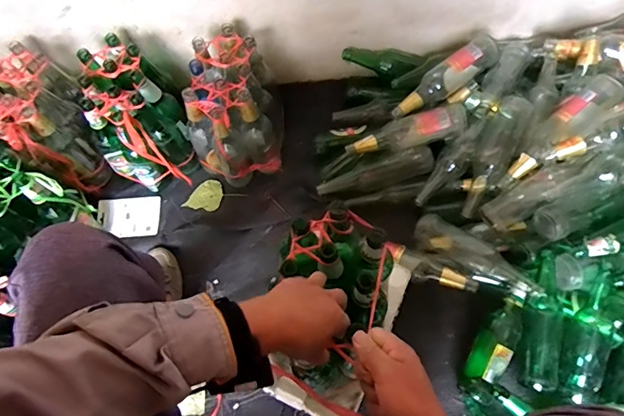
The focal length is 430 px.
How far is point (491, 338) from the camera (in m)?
0.811
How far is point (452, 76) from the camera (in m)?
0.914
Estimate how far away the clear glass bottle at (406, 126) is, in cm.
93.8
